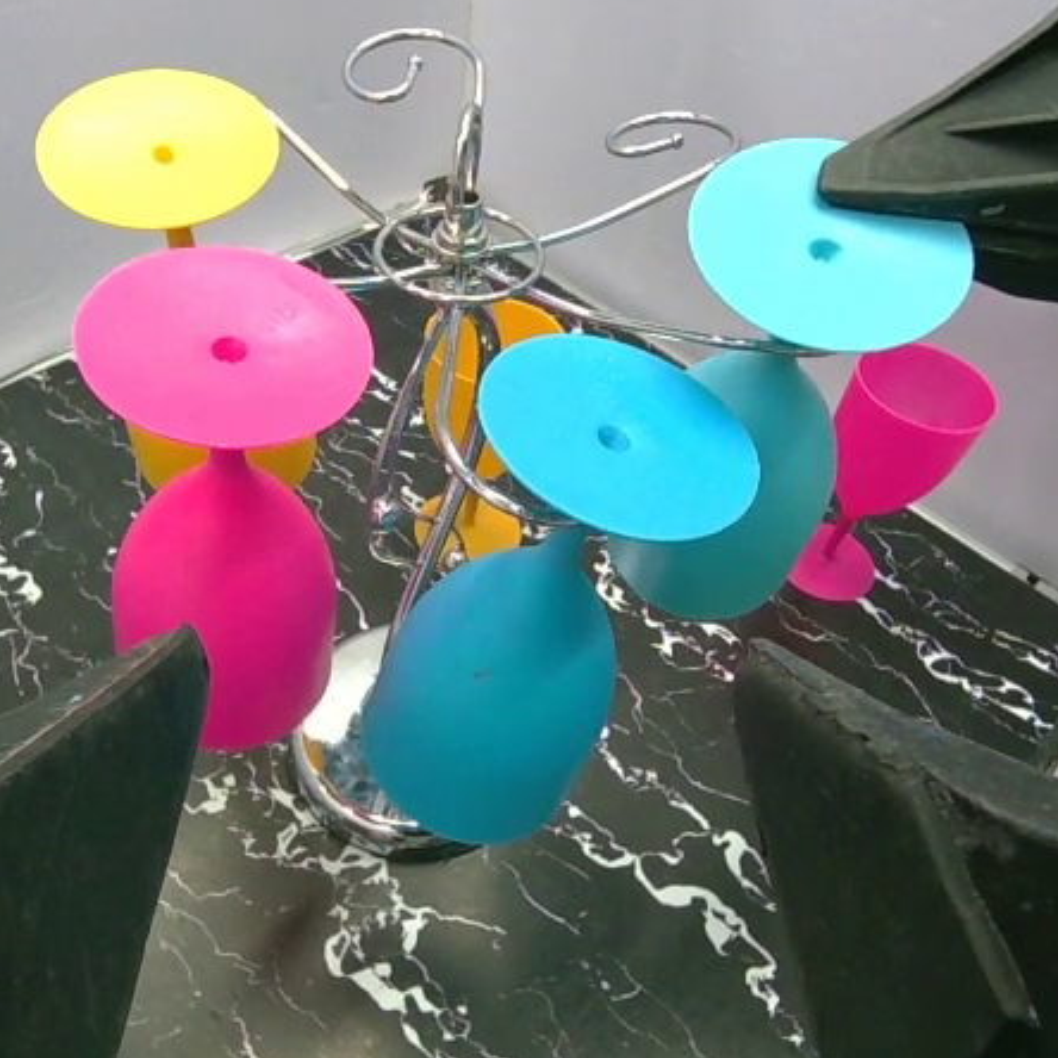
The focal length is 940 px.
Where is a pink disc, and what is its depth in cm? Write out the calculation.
Location: (220, 344)
Edge pixels: (75, 347), (372, 347)
Span in the image = 372 - 75 = 297 px
Physical span ~ 7.4 cm
Distance from the camera = focal length * physical span / span in the image = 940 * 7.4 / 297 = 23.4 cm
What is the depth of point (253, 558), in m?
0.29
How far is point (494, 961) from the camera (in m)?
0.47
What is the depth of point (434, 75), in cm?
88.5
